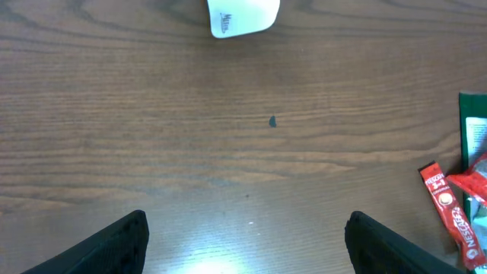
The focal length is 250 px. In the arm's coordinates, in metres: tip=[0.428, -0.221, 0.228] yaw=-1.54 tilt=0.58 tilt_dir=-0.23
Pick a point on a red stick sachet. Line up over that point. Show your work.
Red stick sachet: at (453, 218)
Spot straight below the gripper: (214, 181)
Offset right in the image ≈ 0.345 m
Offset up in the image ≈ -0.052 m
Image right, in the arm's axes = (cos(yaw), sin(yaw)) = (cos(-1.54), sin(-1.54)) = (0.031, -1.000)
Image up, in the arm's axes = (-sin(yaw), cos(yaw)) = (1.000, 0.031)
Move = offset right · image right + offset up · image up = 0.345 · (0.031, -1.000) + (-0.052) · (1.000, 0.031) = (-0.041, -0.347) m
Goal = tip + move = (0.428, -0.221) + (-0.041, -0.347) = (0.387, -0.568) m
Length of the move = √((-0.041)² + (-0.347)²) = 0.349 m
Already lined up (within 0.02 m)? 0.349 ≥ 0.02, so no
